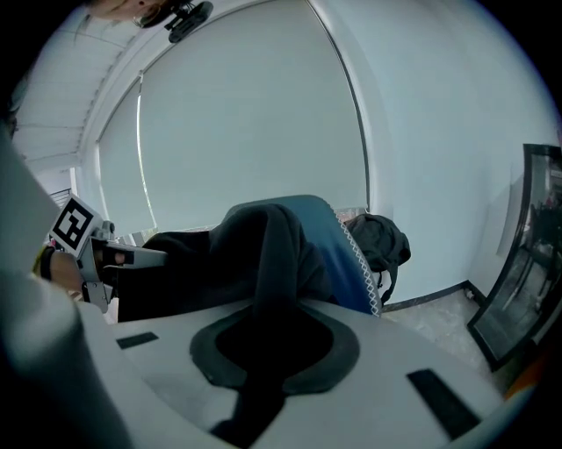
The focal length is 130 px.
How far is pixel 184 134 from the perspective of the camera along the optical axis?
0.633 m

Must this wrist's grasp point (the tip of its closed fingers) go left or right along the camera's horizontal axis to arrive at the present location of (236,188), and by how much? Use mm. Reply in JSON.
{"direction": "left", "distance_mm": 253}

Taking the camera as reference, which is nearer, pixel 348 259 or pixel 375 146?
pixel 348 259

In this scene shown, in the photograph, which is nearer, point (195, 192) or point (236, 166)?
point (236, 166)

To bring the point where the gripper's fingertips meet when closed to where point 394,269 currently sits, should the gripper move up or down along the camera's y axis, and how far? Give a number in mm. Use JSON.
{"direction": "down", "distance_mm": 114}

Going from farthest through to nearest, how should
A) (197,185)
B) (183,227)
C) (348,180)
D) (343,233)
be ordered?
(183,227)
(197,185)
(348,180)
(343,233)

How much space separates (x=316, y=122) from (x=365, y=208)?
0.520 meters

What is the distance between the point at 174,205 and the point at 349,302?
114.7 cm

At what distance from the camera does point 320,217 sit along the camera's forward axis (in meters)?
0.216

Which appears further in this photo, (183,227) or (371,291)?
(183,227)

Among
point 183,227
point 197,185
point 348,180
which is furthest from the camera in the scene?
point 183,227

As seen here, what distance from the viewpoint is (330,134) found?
0.558m

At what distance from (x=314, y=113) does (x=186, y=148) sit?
0.788 metres

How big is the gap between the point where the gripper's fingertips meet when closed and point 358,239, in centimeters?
41.8

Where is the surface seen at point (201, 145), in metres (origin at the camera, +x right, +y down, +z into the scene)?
(-0.483, -0.496, 0.650)

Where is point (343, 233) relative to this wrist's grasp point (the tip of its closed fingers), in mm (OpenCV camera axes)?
(108, -43, 97)

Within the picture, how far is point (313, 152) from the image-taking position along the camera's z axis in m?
0.603

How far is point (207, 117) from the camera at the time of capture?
1.920 feet

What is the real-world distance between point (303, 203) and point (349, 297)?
168mm

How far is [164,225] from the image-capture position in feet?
2.980

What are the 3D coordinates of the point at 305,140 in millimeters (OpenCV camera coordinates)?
(116, -434, 588)

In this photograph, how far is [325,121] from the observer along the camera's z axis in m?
0.538

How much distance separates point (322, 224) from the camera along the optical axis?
215 millimetres

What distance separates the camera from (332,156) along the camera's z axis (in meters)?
0.596

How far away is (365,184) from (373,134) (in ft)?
0.830

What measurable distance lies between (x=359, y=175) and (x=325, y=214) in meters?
0.567

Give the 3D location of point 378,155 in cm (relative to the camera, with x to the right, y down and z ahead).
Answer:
(43.9, -32.8, 48.3)
